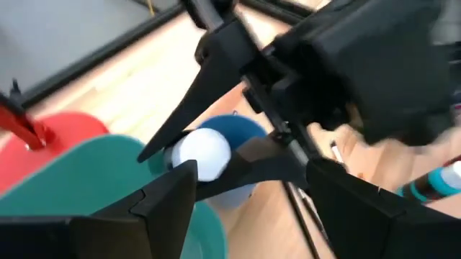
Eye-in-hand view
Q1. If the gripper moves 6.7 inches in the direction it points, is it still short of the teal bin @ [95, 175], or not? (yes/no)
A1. no

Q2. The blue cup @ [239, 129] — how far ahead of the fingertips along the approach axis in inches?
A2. 6.0 inches

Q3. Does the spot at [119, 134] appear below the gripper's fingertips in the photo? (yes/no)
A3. no

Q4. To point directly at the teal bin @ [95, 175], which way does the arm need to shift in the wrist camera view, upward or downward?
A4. down

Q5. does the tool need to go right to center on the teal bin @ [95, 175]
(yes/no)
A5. no

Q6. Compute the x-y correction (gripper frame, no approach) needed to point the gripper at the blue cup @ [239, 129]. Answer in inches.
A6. left: 0.1 inches / down: 1.3 inches

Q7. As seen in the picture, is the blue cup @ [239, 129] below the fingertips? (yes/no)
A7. no

